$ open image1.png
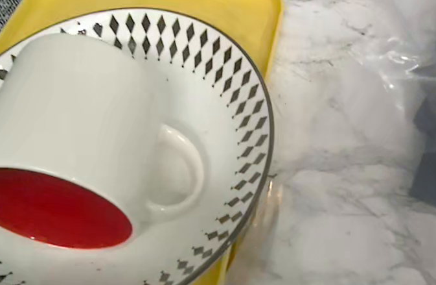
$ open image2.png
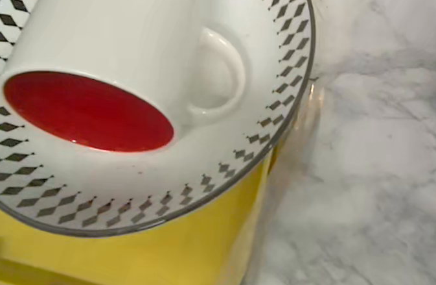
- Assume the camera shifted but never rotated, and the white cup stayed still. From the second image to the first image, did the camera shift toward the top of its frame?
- Yes
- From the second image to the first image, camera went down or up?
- Up
